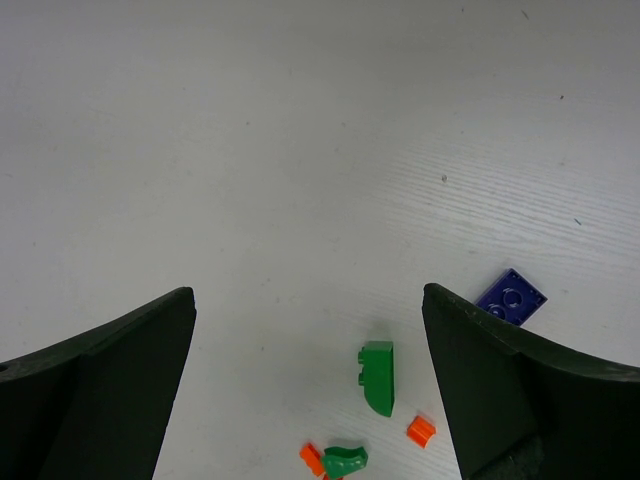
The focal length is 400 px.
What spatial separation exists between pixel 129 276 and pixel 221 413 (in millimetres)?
154

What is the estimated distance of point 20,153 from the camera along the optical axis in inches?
16.34

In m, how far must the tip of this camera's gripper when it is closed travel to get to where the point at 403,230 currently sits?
0.178

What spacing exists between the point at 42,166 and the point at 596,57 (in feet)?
1.663

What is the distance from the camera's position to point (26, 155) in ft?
1.355

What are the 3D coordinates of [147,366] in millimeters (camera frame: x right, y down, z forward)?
(-48, 34, 108)

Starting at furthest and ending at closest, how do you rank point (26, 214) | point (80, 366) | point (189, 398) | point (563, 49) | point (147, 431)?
point (26, 214) > point (189, 398) > point (563, 49) > point (147, 431) > point (80, 366)

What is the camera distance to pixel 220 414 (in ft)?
1.133

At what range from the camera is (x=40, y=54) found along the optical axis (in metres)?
0.413

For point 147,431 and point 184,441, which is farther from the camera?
point 184,441

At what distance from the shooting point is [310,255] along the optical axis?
0.329 metres

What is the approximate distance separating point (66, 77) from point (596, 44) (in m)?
0.478

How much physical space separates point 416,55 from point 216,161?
0.626ft

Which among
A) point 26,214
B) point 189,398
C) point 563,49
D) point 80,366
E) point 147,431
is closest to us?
point 80,366

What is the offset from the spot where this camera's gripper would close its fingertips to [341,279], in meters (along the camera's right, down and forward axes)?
(0.021, 0.011, 0.173)

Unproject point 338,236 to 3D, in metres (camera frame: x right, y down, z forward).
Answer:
(0.013, -0.005, 0.323)

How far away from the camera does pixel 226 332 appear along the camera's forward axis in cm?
34.6

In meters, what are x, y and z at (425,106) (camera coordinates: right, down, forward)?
(0.081, -0.107, 0.309)

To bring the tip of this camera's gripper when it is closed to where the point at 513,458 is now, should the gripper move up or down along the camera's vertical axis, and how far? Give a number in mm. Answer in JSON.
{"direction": "down", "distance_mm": 25}

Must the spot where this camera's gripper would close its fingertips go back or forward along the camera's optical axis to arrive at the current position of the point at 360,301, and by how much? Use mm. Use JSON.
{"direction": "forward", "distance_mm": 168}

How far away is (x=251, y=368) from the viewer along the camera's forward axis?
339 mm

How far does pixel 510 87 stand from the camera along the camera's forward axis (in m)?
0.294

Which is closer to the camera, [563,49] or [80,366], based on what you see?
[80,366]

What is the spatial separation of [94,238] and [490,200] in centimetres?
36.3

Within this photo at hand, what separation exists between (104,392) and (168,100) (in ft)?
1.125

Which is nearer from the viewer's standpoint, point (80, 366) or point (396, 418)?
point (80, 366)

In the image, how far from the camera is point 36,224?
0.406 meters
